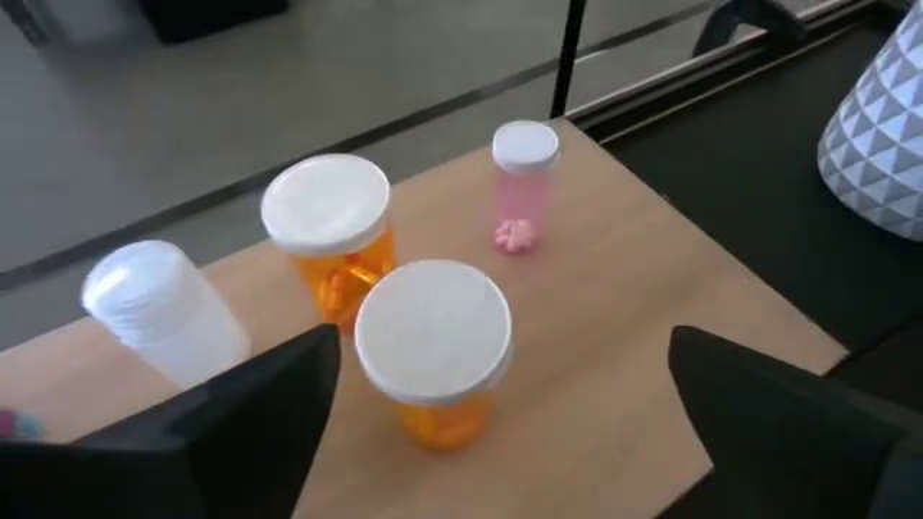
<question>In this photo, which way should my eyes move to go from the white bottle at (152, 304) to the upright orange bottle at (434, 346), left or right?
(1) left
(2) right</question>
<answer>(2)</answer>
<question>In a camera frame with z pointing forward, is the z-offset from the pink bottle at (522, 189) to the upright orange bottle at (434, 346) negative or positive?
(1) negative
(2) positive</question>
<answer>(1)</answer>
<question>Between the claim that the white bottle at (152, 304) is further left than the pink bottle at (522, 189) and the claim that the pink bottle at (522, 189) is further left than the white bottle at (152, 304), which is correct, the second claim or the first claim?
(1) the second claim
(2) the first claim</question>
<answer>(2)</answer>
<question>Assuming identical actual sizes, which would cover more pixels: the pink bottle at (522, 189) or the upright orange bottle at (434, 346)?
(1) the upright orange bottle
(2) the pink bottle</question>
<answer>(1)</answer>
